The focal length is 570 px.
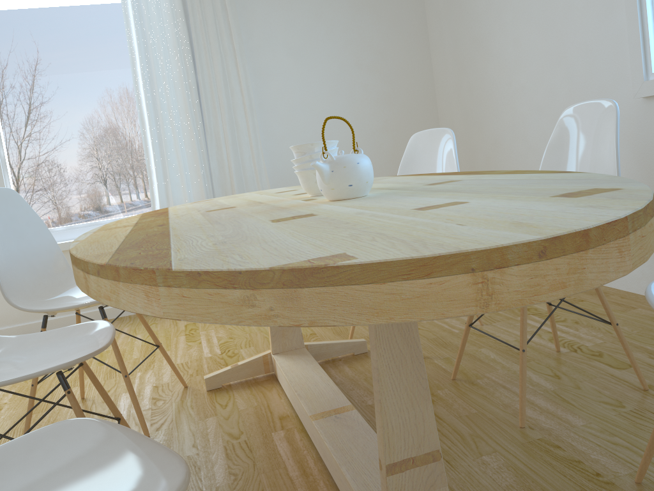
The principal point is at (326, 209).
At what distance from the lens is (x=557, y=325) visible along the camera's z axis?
7.86 ft

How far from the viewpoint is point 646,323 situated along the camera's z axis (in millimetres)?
2273

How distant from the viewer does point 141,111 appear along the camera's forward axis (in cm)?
365

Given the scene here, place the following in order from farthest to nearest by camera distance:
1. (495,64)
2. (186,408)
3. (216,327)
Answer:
(495,64) → (216,327) → (186,408)

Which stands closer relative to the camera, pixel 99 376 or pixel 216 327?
pixel 99 376

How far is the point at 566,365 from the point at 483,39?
2.23 m

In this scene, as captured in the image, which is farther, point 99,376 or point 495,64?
point 495,64

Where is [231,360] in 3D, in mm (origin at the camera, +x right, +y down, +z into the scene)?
(-429, 676, 2541)

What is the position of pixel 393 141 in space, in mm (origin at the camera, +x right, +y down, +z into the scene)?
(487, -501, 4161)

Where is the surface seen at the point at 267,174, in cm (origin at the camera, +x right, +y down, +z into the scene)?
(-41, -25, 392)

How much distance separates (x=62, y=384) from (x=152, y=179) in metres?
2.50

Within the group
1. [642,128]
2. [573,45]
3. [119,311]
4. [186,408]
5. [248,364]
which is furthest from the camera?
[119,311]

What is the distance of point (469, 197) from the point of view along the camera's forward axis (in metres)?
1.05

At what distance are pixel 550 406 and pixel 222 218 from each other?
1.15 m

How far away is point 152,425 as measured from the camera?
1.98 meters

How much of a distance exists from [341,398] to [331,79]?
271cm

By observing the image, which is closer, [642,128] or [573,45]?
[642,128]

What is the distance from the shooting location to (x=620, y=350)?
2.04m

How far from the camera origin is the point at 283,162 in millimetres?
3943

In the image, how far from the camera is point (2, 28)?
11.5 feet

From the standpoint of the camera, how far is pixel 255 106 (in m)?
3.87

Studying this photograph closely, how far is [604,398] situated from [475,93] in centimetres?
241

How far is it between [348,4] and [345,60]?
396 mm
